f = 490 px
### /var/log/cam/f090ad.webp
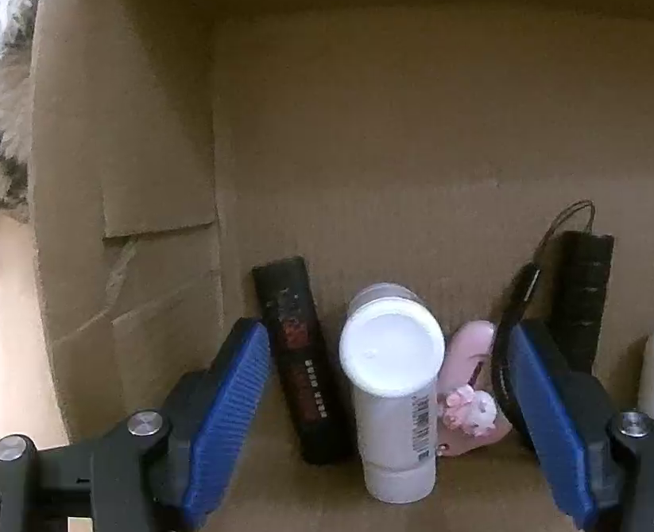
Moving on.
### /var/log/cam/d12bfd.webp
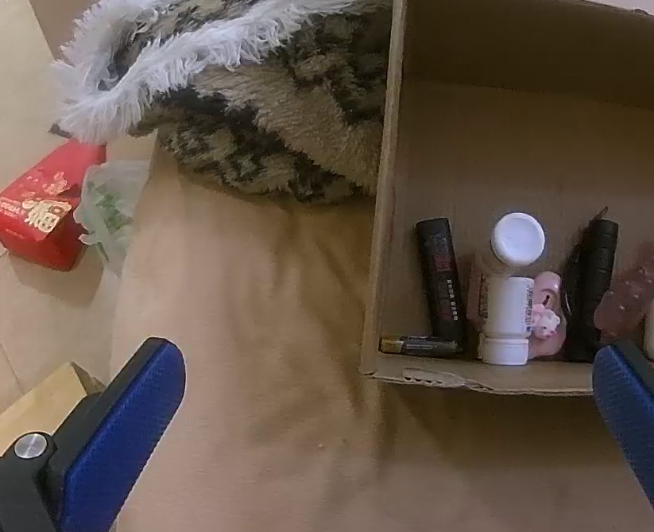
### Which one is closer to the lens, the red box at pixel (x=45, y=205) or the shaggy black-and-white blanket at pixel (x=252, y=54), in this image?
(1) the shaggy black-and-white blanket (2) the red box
1

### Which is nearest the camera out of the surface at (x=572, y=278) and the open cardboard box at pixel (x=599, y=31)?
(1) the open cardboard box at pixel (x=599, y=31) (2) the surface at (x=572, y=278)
1

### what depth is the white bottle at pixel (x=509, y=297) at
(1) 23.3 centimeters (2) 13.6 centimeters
1

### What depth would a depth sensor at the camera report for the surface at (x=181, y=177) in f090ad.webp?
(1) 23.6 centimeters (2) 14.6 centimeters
2

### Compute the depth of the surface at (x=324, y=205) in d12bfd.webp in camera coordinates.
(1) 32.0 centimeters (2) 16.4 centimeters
1

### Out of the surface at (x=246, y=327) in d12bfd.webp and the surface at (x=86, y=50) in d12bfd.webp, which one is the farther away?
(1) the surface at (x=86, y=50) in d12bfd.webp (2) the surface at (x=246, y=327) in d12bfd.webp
1

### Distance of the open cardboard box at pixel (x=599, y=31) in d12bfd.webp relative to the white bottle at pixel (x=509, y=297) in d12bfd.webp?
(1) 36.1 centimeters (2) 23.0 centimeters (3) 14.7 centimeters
3

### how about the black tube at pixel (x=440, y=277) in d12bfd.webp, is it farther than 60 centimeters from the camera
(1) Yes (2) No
2

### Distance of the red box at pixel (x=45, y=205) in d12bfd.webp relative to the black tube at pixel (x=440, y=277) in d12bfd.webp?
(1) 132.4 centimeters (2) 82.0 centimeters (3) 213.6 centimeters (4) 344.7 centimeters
2

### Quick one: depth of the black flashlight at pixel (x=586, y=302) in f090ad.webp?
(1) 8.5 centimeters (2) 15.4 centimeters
2

